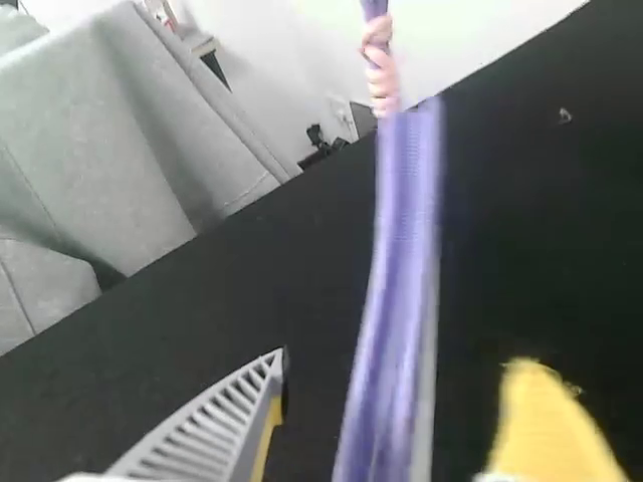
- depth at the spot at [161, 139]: 62.8 centimetres
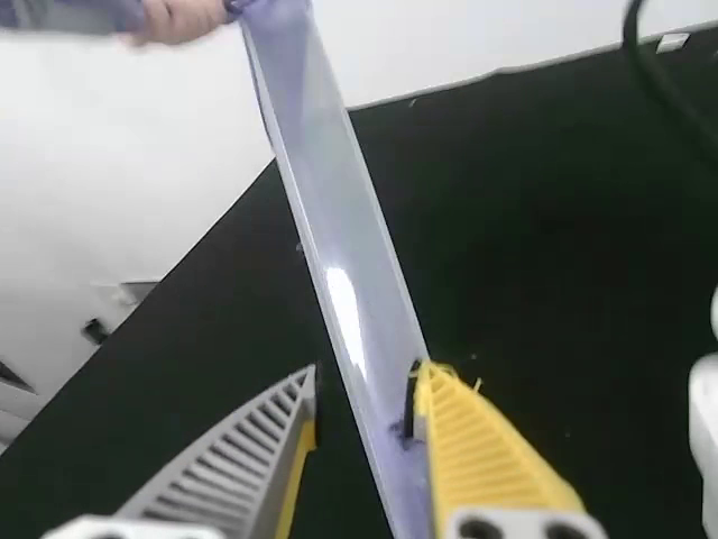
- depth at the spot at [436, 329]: 33.9 centimetres
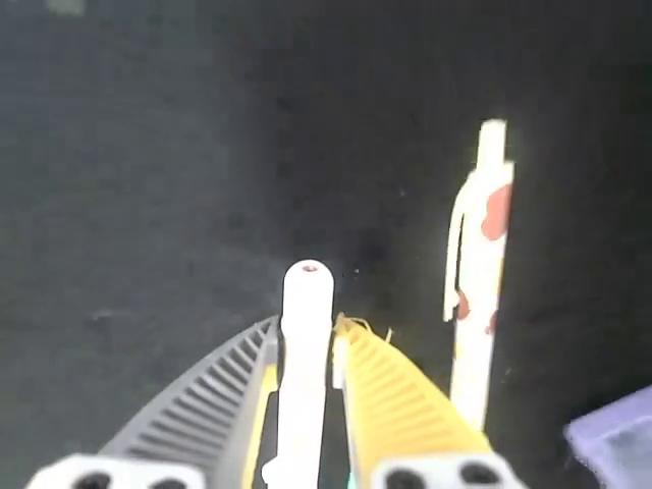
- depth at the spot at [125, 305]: 15.8 centimetres
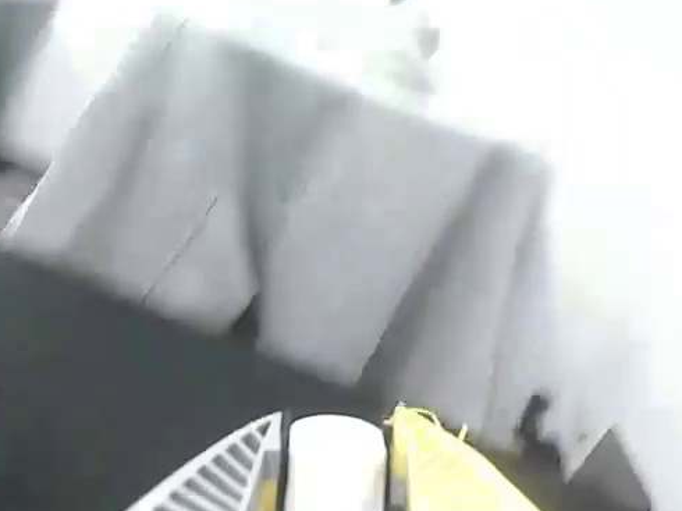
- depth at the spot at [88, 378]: 39.8 centimetres
